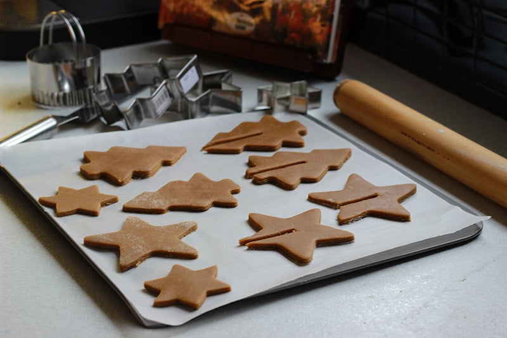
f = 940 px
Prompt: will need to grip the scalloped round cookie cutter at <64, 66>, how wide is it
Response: Measured across, the scalloped round cookie cutter at <64, 66> comes to 0.060 metres.

